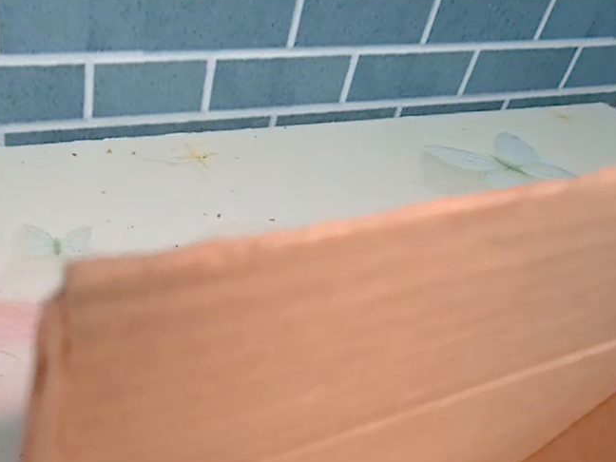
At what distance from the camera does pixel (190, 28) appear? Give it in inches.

19.3 in

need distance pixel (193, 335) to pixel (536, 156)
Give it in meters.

0.588 m

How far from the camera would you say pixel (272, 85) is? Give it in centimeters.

55.0 cm

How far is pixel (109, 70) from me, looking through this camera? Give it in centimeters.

46.8 cm

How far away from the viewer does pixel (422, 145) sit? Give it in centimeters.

58.3 cm

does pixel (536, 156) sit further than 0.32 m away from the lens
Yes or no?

yes

